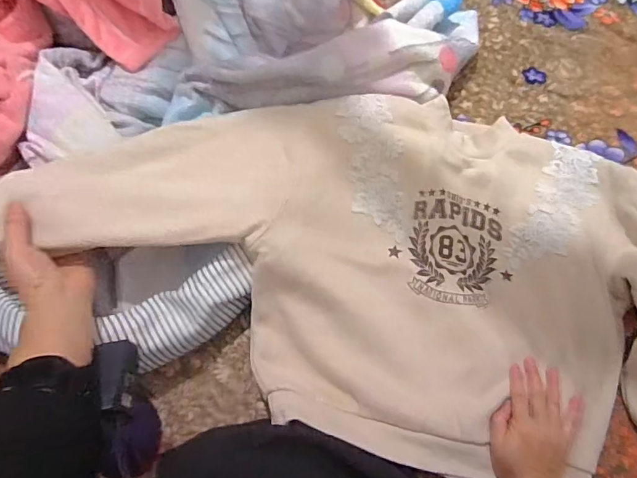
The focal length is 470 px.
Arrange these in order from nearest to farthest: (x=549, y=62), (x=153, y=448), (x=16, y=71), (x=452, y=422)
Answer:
(x=452, y=422) → (x=153, y=448) → (x=16, y=71) → (x=549, y=62)

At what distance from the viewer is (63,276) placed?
0.502 m

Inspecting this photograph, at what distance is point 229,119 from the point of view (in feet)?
2.052

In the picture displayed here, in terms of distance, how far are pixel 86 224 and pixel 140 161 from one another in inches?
3.88

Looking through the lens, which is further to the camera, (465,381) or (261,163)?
(261,163)

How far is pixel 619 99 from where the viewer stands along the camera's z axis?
0.658 meters

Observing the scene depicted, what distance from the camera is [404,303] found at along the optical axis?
0.542m

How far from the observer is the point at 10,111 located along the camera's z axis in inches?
24.03

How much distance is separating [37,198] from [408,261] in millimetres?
389

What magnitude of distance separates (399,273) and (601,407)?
285mm

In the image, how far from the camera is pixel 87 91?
0.649 m

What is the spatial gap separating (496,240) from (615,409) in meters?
0.251

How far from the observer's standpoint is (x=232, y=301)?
589 mm

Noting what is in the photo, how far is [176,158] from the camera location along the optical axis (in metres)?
0.596

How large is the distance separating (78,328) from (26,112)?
0.284m

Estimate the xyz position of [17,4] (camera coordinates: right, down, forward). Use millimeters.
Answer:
(-355, -282, 681)

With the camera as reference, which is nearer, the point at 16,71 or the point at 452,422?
the point at 452,422

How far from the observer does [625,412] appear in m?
0.486

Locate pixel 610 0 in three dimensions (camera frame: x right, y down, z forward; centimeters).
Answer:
(46.6, -37.7, 70.8)

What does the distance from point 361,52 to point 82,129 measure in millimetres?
341

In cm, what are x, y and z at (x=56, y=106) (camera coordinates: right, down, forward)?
(-29.2, -14.8, 62.4)

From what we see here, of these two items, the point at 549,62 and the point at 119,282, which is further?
the point at 549,62

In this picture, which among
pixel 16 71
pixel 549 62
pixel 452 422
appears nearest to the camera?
pixel 452 422
